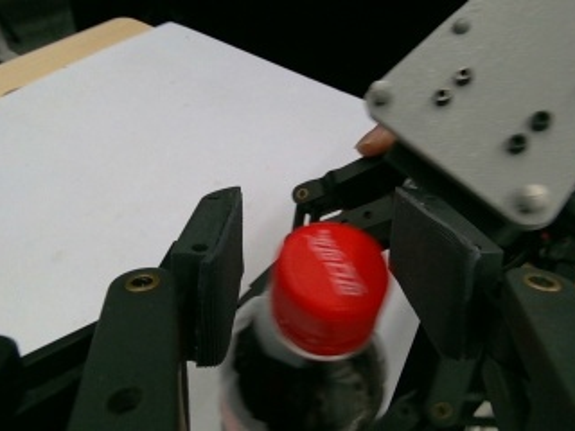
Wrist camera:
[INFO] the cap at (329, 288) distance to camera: 9.5 cm
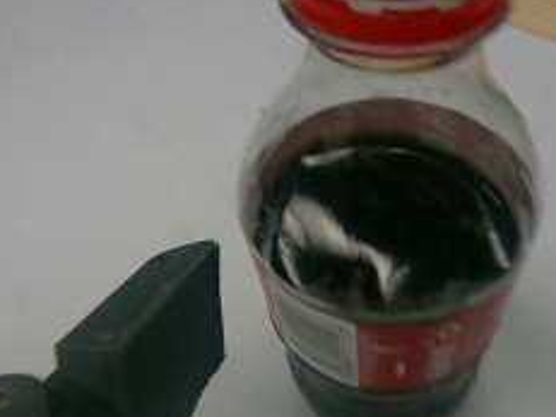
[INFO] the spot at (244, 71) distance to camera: 30.8 cm
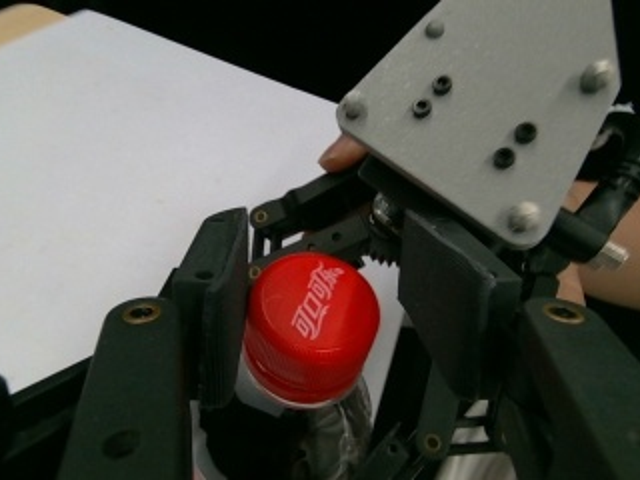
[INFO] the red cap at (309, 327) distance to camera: 9.5 cm
